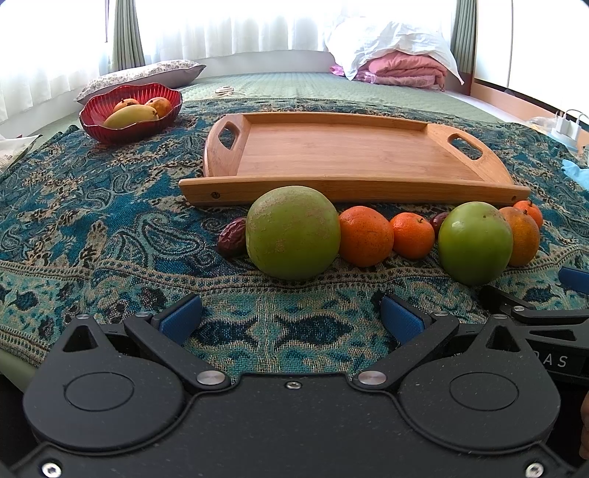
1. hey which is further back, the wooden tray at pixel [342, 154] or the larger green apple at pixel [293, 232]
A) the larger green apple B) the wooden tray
B
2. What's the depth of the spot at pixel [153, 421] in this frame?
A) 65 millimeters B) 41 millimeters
B
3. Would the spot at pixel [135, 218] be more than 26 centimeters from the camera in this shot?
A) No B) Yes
A
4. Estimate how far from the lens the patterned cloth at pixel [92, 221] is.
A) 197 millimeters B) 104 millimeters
A
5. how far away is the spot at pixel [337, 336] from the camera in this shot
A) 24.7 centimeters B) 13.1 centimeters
B
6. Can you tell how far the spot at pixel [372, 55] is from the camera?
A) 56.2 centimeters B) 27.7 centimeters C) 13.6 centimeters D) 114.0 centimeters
D
